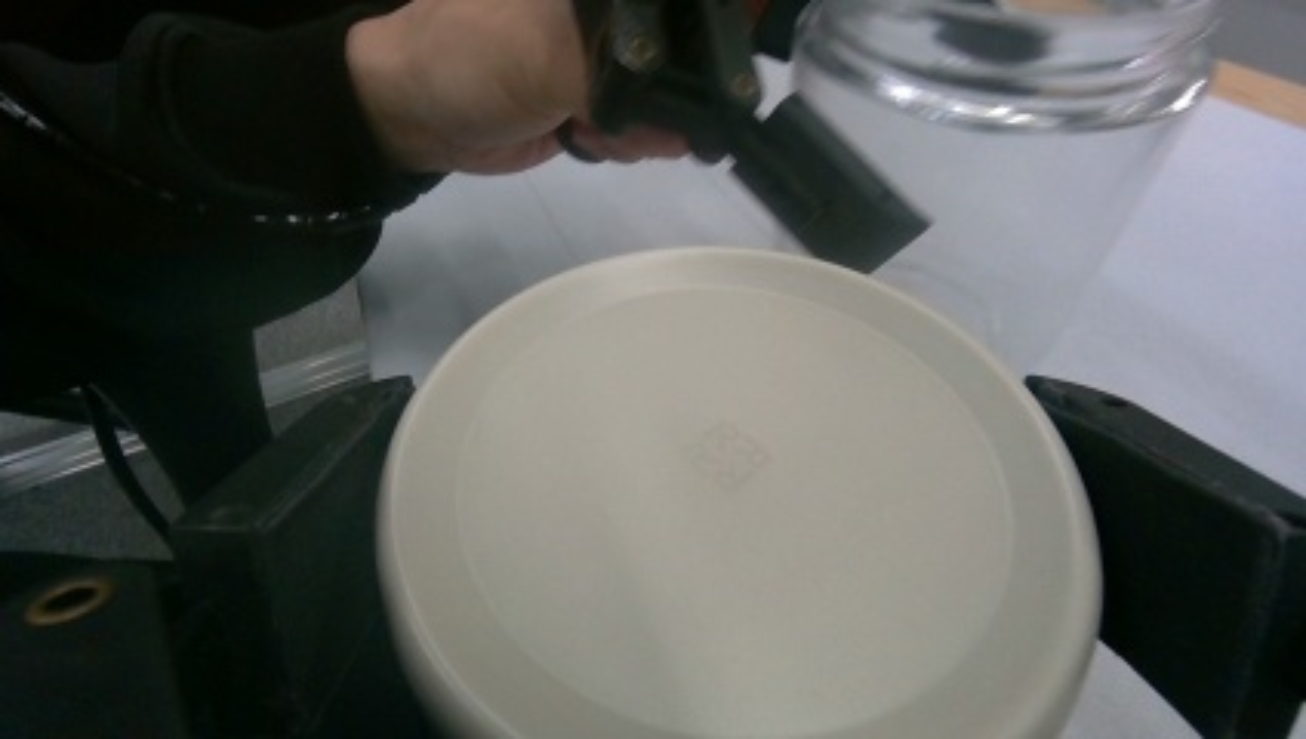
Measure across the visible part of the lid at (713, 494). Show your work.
Real size ≈ 7.5 cm
Edge pixels: (380, 494), (1082, 494)
Size in the image = 1082 - 380 = 702 px
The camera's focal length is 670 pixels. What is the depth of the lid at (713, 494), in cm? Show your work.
Depth = focal length * real size / size in the image = 670 * 7.5 / 702 = 7.2 cm
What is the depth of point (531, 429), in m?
0.078
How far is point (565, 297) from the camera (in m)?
0.090
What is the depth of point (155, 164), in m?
0.227
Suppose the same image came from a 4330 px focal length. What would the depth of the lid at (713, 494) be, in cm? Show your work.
Depth = focal length * real size / size in the image = 4330 * 7.5 / 702 = 46.3 cm
